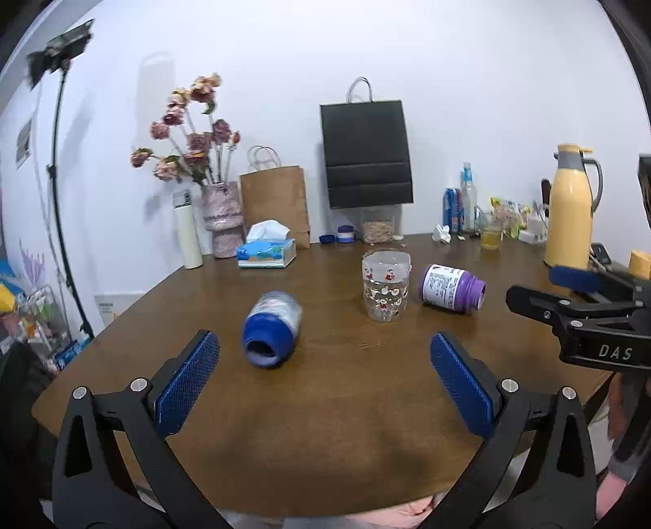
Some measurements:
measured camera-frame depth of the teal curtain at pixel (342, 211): Not visible
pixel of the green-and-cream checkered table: No green-and-cream checkered table visible
